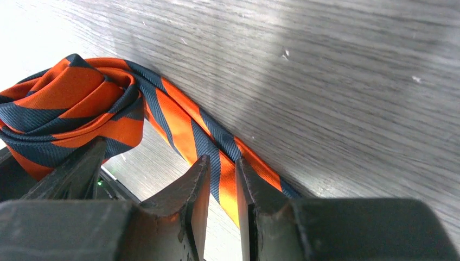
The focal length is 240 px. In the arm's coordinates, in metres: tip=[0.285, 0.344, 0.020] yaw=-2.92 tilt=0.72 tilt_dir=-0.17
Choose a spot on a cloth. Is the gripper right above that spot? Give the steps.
Cloth: at (88, 99)
Spot straight below the gripper: (222, 161)
Gap right in the picture ≈ -0.065 m
Gap up in the picture ≈ 0.039 m
Picture right, in the arm's axes = (cos(yaw), sin(yaw)) = (cos(-2.92), sin(-2.92)) = (-0.976, -0.220)
Picture up, in the arm's axes = (-sin(yaw), cos(yaw)) = (0.220, -0.976)
Move = gap right * picture right + gap up * picture up = -0.065 * (-0.976, -0.220) + 0.039 * (0.220, -0.976) = (0.072, -0.024) m
Target = tip + move = (0.285, 0.344) + (0.072, -0.024) = (0.357, 0.320) m
Distance to move = sqrt(0.072^2 + (-0.024)^2) = 0.076 m
Lined up (within 0.02 m)? 0.076 >= 0.02, so no
